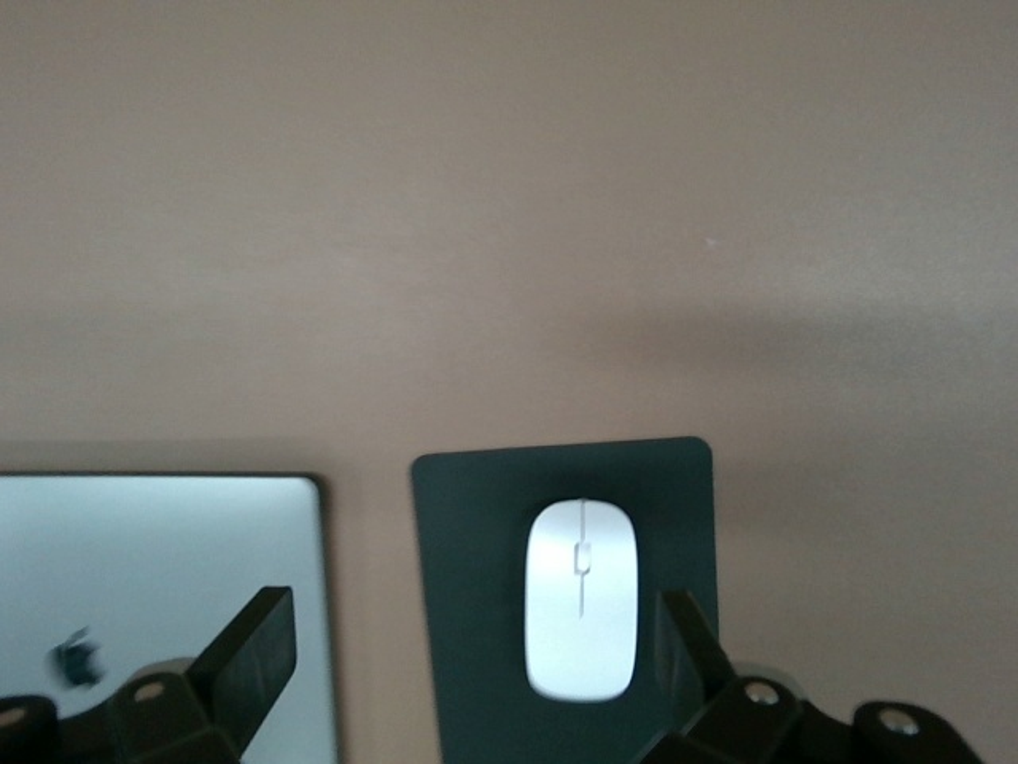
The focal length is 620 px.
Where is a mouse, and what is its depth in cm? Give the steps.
Location: (581, 588)
Edge pixels: (580, 498), (580, 701)
Size in pixels = 701 - 498 = 203 px
Actual size ≈ 11.3 cm
Depth = focal length · actual size / size in pixels = 620 · 11.3 / 203 = 34.5 cm
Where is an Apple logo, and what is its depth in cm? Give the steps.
Location: (75, 667)
Edge pixels: (65, 639), (92, 685)
Size in pixels = √((92 - 65)² + (685 - 639)²) = 53 px
Actual size ≈ 3.1 cm
Depth = focal length · actual size / size in pixels = 620 · 3.1 / 53 = 36.3 cm
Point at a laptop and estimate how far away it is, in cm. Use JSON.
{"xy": [124, 569], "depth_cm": 34.6}
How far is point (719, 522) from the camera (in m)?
0.334
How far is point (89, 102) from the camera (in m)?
0.325
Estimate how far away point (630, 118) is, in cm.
31.1
